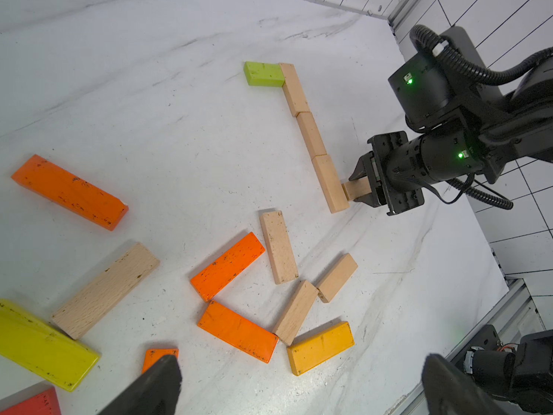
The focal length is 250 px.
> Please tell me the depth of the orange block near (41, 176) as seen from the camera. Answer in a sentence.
The depth of the orange block near (41, 176) is 237 mm.
